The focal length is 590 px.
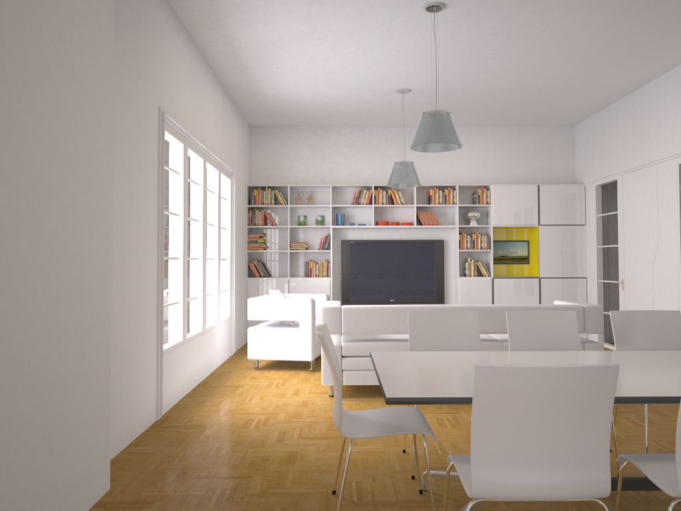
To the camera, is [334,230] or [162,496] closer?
[162,496]

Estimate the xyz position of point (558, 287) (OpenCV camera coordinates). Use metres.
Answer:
(3.43, 0.69, 9.28)

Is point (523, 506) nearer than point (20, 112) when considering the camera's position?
No

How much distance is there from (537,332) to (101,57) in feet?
10.3

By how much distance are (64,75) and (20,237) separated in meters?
0.85

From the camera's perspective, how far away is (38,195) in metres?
2.51

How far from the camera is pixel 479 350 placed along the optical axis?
389cm

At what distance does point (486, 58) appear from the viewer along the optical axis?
256 inches

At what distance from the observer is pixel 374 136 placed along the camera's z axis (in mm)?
9733

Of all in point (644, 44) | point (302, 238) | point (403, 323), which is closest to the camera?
point (403, 323)

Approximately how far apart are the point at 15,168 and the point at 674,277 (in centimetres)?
692

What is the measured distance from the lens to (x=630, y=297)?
7894mm

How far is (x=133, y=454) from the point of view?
389cm

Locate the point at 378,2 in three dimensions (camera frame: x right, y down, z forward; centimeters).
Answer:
(33, -208, 511)

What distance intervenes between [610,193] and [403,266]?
3.39m

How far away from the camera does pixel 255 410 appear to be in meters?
5.01

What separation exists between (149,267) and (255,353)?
261cm

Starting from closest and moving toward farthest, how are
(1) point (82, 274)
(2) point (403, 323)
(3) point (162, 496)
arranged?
1. (1) point (82, 274)
2. (3) point (162, 496)
3. (2) point (403, 323)

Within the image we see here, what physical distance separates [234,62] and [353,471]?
474 cm

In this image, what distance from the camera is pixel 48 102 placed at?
261 centimetres

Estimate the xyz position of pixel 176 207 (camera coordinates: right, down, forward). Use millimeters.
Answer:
(-1525, -327, 5486)

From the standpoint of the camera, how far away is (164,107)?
495 cm

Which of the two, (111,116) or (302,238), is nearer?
(111,116)
